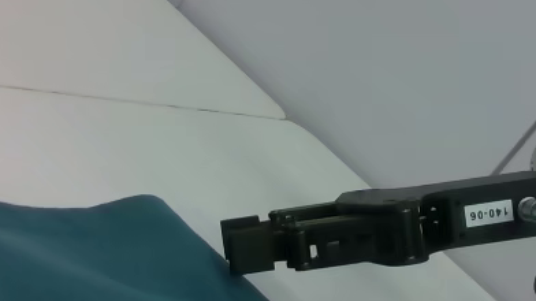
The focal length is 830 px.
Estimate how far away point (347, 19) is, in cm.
82.8
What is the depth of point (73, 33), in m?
0.640
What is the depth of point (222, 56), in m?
0.868
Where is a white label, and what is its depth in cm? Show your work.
Pixel: (495, 211)
Opposite edges: (465, 217), (512, 209)
Size in pixels = sqrt((512 - 465)^2 + (217 - 209)^2) = 48 px
Physical size ≈ 2.3 cm
Distance = focal length * physical size / size in pixels = 830 * 2.3 / 48 = 39.8 cm
